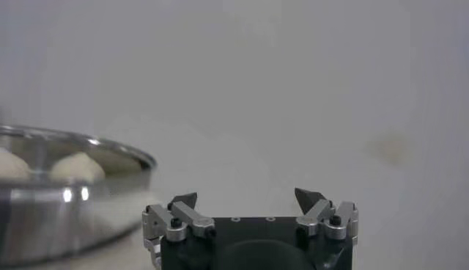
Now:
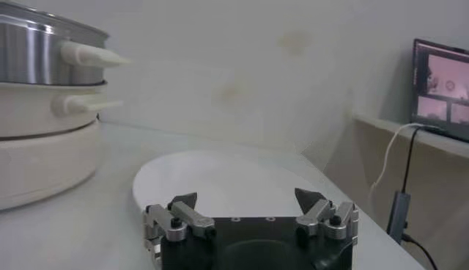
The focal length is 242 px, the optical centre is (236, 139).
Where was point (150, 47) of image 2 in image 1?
[216, 148]
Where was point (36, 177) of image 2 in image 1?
out of view
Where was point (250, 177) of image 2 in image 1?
out of view
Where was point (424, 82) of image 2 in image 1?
out of view
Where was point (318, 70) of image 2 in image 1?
[427, 184]
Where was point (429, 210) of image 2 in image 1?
out of view
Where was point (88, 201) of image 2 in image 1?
out of view
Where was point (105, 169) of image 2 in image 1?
out of view
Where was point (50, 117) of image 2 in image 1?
out of view
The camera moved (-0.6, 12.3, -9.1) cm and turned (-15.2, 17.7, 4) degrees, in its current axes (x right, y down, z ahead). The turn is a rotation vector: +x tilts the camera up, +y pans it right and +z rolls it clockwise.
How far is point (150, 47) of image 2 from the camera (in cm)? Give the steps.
Same point in image 1: (216, 148)
Lens distortion: small
Corrected for the turn = (216, 148) rotated by (15.2, -17.7, -4) degrees = (132, 85)
Disparity in y = 85 - 47 = 38 px
Pixels from centre = 85 - 139 = -54 px
Depth = (focal length * move down - pixels from centre * move ahead) / disparity = (242 * 12.3 - (-54) * (-9.1)) / 38 = (2976.6 - 491.4) / 38 = 2485.2 / 38 = 65.4 cm
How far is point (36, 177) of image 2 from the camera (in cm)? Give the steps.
Same point in image 1: out of view, so can't triangulate
Estimated depth: about 28.3 cm
